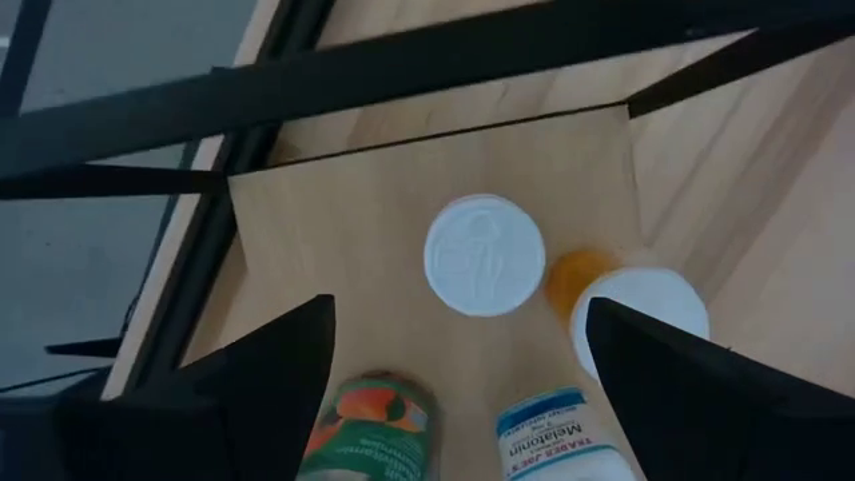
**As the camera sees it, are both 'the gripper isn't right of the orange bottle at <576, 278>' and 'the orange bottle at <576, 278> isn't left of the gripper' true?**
Yes

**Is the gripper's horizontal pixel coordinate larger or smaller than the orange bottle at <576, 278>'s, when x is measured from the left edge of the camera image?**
Smaller

